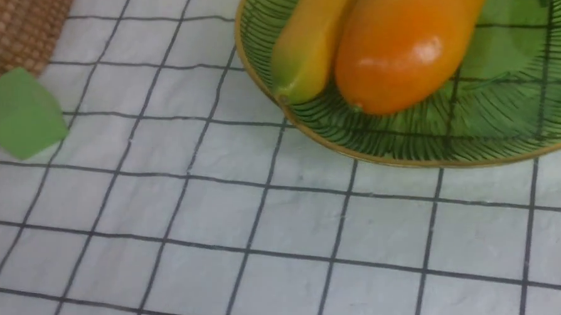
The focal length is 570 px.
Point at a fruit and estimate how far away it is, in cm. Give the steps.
Location: (410, 27)
Edge pixels: (338, 50), (466, 50)
Size in pixels = 466 − 338 = 128 px
True size ≈ 6.7 cm
Distance = focal length × true size ÷ size in pixels = 570 × 6.7 ÷ 128 = 29.8 cm
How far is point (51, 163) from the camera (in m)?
0.354
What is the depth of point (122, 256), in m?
0.315
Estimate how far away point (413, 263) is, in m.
0.282
